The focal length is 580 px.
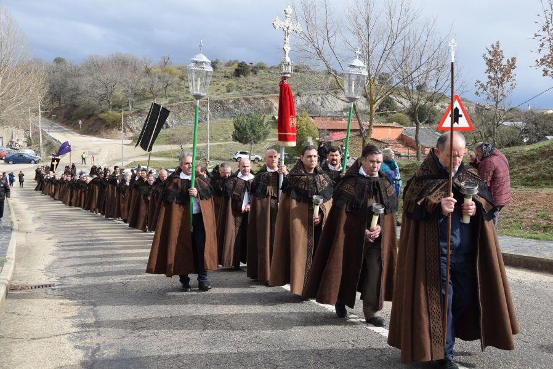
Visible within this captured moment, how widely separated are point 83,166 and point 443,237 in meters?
62.9

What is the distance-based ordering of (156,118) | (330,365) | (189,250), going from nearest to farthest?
(330,365), (189,250), (156,118)

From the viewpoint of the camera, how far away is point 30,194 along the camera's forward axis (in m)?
48.4

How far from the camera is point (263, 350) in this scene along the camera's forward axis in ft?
18.4

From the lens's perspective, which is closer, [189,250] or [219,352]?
[219,352]

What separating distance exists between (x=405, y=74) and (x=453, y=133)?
70.8ft

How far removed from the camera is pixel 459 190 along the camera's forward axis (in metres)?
4.76

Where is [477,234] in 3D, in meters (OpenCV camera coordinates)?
(1.67, 0.42, 4.82)

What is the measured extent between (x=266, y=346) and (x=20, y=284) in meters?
5.62

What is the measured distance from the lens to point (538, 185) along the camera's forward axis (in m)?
18.2

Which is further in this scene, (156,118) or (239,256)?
(156,118)

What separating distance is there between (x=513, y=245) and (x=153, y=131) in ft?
29.3

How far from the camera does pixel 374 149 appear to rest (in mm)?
6238

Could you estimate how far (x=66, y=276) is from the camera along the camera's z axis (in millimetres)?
10156

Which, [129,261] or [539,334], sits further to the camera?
[129,261]

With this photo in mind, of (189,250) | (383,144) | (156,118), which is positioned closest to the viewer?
(189,250)

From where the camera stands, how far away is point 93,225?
21.3 meters

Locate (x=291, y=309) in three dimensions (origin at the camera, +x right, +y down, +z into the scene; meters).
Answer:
(0.19, 1.54, 7.17)

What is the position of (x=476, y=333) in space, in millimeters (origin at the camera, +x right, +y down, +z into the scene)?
(1705, 1269, 4957)

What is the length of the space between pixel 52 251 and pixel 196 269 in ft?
21.9

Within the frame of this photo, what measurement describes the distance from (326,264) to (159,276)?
4208mm

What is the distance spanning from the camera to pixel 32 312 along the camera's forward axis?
7.51 metres

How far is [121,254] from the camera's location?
1265cm
